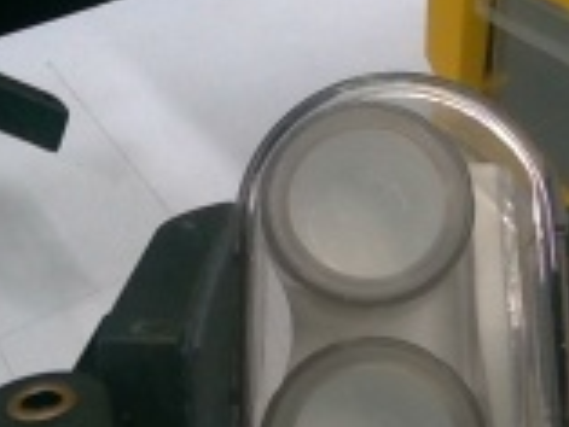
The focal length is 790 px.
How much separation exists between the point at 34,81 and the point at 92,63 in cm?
3.5

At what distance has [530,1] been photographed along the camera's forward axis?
0.948ft

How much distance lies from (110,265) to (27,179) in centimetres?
8.3

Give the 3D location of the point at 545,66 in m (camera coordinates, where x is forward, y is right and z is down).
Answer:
(0.307, 0.103, -0.058)

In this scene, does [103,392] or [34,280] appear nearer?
[103,392]

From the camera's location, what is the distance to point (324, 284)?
80mm

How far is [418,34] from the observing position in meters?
0.480

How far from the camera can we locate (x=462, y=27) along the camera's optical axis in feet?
1.037

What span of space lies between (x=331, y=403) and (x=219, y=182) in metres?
0.318

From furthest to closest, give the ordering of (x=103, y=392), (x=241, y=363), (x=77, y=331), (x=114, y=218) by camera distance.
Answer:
1. (x=114, y=218)
2. (x=77, y=331)
3. (x=241, y=363)
4. (x=103, y=392)

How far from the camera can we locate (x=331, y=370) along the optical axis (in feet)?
0.254

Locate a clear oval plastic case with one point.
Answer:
(404,341)

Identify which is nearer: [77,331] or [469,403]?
[469,403]

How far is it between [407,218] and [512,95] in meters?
0.273

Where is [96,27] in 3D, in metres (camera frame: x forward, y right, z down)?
(0.514, -0.120, -0.119)

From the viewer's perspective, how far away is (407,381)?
0.076 meters

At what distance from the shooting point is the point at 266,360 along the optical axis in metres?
0.085

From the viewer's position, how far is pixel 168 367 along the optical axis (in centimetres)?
7.0
